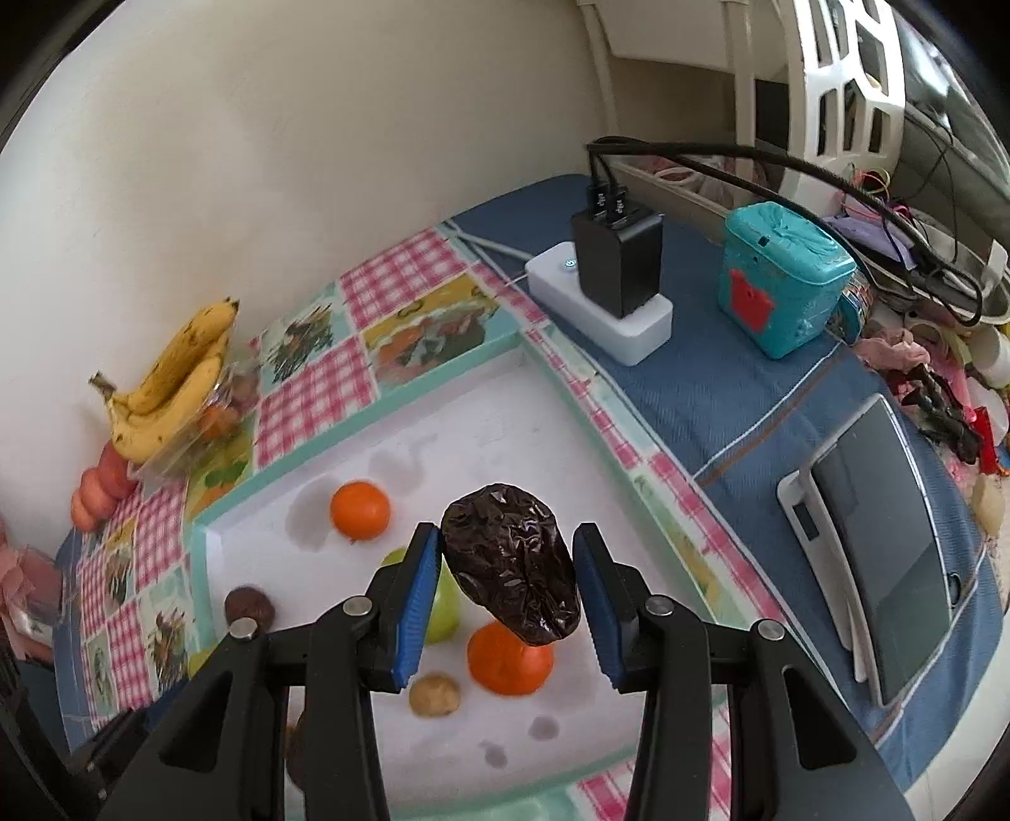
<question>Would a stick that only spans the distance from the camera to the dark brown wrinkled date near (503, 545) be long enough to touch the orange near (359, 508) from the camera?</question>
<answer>No</answer>
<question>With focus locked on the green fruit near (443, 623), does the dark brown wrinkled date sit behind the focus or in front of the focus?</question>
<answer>In front of the focus</answer>
